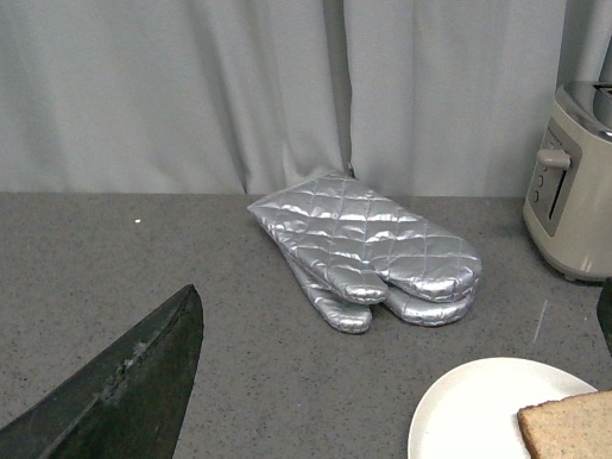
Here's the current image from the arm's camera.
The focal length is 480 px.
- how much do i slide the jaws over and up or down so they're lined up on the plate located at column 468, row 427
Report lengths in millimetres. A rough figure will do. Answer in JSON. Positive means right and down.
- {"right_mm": 85, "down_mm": 273}
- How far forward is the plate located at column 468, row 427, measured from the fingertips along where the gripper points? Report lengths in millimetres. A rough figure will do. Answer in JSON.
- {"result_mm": 160}
